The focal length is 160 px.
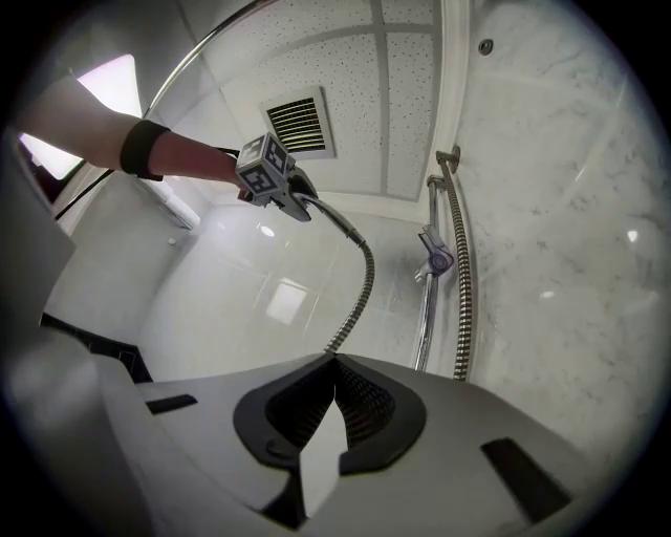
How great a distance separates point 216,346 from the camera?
508mm

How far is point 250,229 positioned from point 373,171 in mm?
665

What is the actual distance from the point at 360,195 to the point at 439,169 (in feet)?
1.135

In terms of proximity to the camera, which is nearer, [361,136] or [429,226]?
[429,226]

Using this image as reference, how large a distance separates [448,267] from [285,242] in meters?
0.613

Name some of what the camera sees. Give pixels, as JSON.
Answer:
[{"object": "hose", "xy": [367, 287]}]

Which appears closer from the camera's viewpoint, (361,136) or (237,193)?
(361,136)

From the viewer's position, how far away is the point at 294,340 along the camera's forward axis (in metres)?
0.482

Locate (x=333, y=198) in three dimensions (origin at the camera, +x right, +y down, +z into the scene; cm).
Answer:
(-1.5, -34.2, 69.9)

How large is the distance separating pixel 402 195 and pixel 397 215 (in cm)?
8.5

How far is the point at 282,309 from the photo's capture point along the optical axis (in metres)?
0.535

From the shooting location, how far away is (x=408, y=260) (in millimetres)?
540

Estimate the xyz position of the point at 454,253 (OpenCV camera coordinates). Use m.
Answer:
(0.248, -0.039, 0.288)

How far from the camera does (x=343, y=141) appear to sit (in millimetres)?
461

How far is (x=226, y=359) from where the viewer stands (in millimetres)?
480

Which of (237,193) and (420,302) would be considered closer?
(420,302)

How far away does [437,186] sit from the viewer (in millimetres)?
387

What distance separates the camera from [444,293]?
0.995ft
